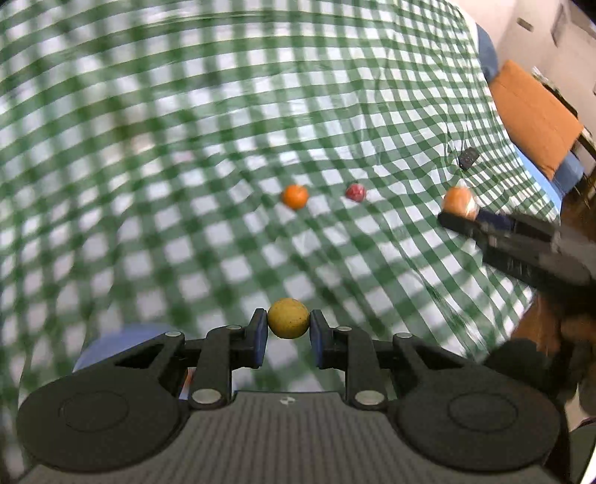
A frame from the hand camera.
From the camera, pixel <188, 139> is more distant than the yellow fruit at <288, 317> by 32 cm.
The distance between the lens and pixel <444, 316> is 35 cm.
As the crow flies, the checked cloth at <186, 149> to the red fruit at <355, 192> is 31 cm.
